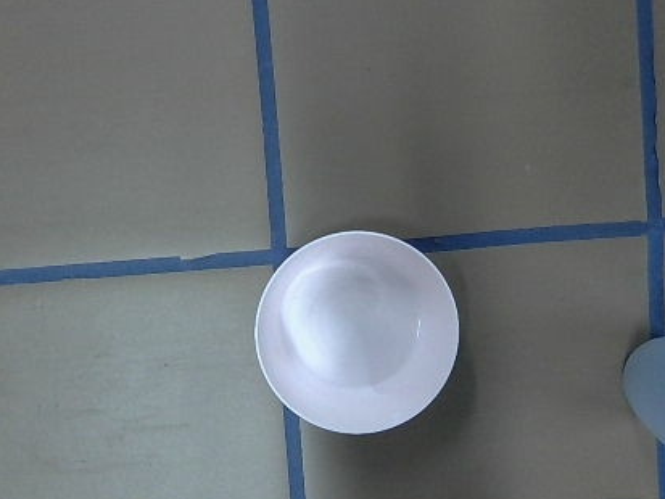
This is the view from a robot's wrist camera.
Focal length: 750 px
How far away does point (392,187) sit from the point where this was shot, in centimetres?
48.4 cm
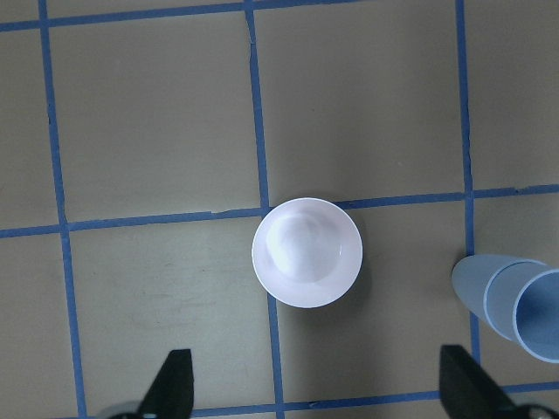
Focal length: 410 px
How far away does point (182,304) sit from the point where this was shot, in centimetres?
49.0 cm
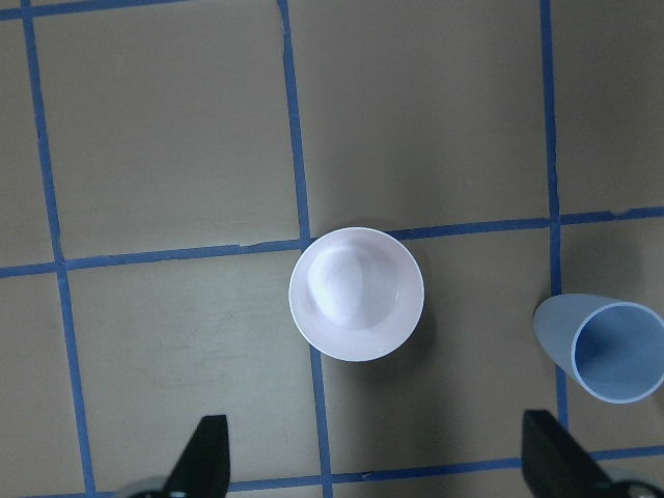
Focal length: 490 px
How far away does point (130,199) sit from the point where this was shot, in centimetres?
46.7 cm
